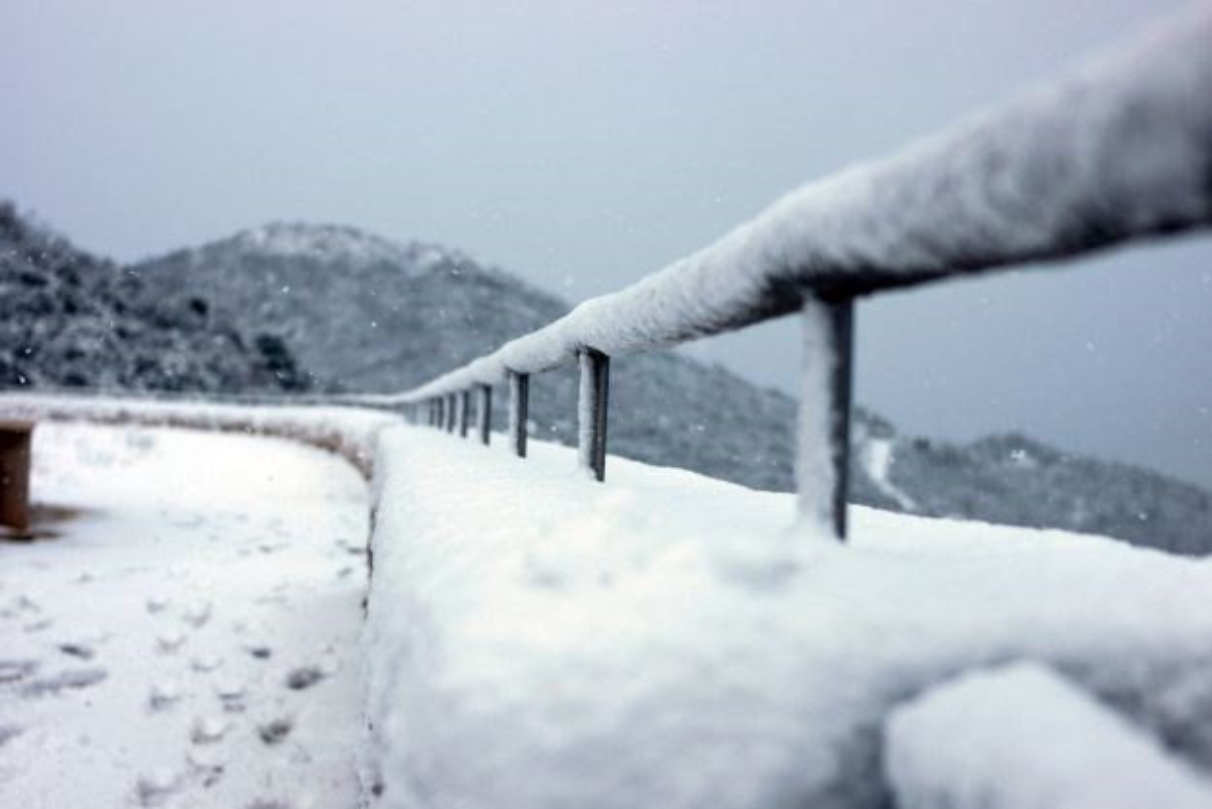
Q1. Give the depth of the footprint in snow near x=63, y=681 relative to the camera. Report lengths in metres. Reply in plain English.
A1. It's 4.23 meters away.

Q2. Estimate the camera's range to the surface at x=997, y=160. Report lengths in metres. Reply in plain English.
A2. 1.70 meters, roughly.

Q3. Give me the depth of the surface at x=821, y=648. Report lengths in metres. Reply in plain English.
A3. Roughly 1.80 meters.

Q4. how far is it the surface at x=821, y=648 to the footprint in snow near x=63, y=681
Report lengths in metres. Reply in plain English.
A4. About 3.17 meters.

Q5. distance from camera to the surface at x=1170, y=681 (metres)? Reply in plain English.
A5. Approximately 1.88 meters.

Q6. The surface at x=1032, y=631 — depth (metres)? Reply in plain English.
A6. Somewhere near 1.85 meters.

